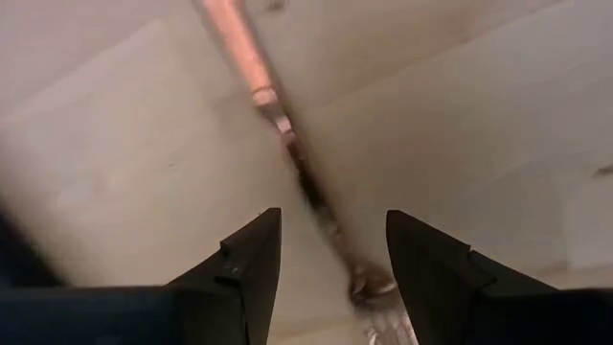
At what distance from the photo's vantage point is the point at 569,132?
0.102m

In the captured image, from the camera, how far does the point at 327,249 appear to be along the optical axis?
5.05 inches

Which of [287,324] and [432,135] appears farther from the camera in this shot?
[287,324]

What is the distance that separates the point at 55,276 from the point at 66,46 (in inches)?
4.30

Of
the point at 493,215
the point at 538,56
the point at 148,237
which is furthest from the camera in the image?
the point at 148,237

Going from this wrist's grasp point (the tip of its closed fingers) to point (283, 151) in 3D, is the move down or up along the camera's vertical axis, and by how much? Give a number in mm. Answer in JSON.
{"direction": "up", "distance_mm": 28}

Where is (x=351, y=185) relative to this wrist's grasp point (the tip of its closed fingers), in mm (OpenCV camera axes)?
(6, -15, 7)

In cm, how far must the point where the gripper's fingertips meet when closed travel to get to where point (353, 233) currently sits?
1.7

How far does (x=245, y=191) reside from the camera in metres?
0.123

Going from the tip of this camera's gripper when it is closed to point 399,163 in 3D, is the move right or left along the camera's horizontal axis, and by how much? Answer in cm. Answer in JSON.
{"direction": "right", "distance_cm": 2.3}

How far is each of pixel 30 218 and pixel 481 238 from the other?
0.196 metres

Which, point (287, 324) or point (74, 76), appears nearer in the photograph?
point (74, 76)

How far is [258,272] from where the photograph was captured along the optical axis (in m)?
0.073

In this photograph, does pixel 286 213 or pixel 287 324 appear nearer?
pixel 286 213

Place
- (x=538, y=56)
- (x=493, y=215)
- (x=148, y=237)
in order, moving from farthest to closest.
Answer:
(x=148, y=237)
(x=493, y=215)
(x=538, y=56)

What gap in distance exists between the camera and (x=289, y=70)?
104 mm

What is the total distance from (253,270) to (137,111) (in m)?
0.085

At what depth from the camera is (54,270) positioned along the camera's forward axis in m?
0.151

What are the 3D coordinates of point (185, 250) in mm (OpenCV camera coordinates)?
(-55, 33, 138)

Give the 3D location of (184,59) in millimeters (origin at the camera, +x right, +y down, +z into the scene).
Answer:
(-43, -40, 107)

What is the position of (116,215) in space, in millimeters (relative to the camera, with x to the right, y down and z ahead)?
(-85, 17, 135)

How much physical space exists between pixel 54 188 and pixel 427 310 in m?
0.155

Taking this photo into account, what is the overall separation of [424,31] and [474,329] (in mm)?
83

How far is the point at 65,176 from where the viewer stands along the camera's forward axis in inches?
5.17

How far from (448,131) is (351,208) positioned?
0.146ft

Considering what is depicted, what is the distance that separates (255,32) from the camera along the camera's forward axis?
101 mm

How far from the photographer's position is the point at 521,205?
0.113m
